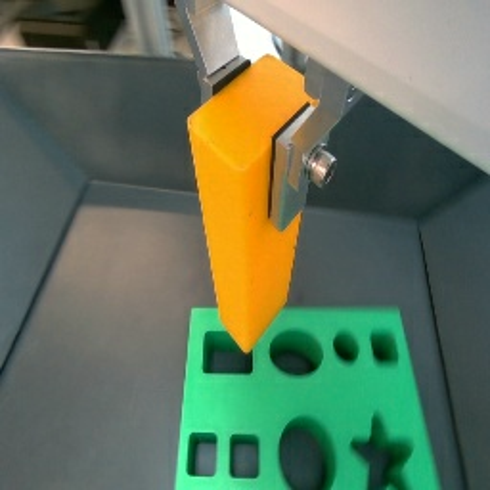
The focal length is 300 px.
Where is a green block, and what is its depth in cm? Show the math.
Location: (345, 378)
Opposite edges: (184, 399), (418, 399)
Size in the image = 418 - 184 = 234 px
Actual size ≈ 22.7 cm
Depth = focal length * actual size / size in the image = 300 * 22.7 / 234 = 29.1 cm
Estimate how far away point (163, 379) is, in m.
0.35
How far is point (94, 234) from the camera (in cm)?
44.4
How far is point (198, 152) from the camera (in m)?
0.12
